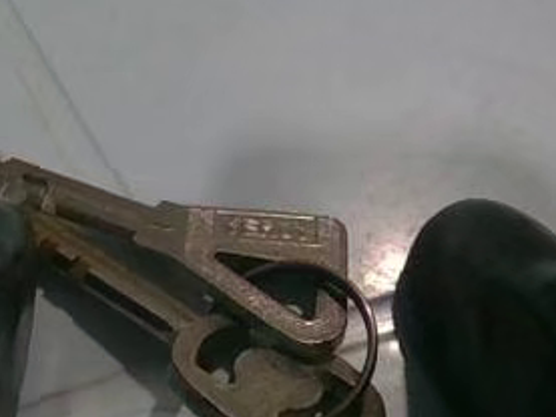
point <223, 189> to point <147, 191> dist (cm) = 1.1
foreground pick, point <386, 39> vs point <269, 341> = point <269, 341>
point <147, 191> camera range (cm) = 11.9
point <223, 189> distance from lens (cm) = 12.1
point <336, 341> depth from viewpoint (cm) = 10.0
point <336, 341> ↔ point <269, 341> distance (cm) = 0.8
point <348, 293> z-depth (cm) = 10.7
